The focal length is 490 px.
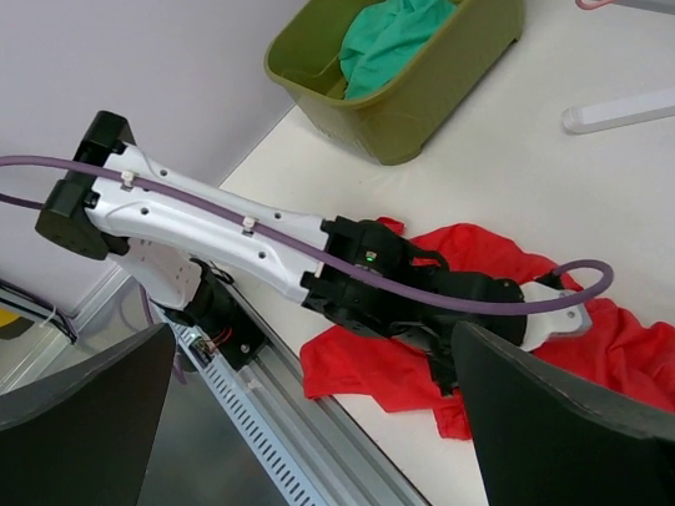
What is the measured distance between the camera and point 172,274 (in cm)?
57.1

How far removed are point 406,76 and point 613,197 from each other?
0.296 metres

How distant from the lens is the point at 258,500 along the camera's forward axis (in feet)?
1.997

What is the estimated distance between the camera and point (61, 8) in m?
0.689

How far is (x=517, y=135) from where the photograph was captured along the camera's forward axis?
71.4cm

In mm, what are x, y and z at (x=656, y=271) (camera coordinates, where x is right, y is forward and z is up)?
(355, 553, -21)

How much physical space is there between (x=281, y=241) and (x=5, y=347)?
101.66 inches

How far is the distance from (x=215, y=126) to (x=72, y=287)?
414 millimetres

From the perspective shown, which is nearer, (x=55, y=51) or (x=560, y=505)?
(x=560, y=505)

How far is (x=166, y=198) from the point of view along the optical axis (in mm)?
365

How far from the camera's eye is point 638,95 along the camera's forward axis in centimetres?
64.8

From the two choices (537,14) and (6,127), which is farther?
(537,14)

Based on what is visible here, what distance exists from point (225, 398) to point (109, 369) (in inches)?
25.30

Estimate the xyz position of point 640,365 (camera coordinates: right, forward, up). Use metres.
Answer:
(0.287, 0.465, -0.107)

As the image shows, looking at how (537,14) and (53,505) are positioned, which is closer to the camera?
(53,505)

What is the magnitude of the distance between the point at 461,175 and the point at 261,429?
460mm

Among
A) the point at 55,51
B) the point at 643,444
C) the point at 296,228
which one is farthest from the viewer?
the point at 55,51

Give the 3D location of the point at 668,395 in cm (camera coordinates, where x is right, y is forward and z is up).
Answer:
(29.6, 44.0, -12.8)

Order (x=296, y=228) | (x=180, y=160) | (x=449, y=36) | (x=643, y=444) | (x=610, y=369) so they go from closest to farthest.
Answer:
(x=643, y=444) → (x=296, y=228) → (x=610, y=369) → (x=449, y=36) → (x=180, y=160)

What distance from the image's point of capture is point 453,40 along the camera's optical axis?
658mm

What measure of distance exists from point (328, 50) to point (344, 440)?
0.638 meters

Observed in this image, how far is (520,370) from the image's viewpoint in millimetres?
102

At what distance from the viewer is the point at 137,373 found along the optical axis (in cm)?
11.6
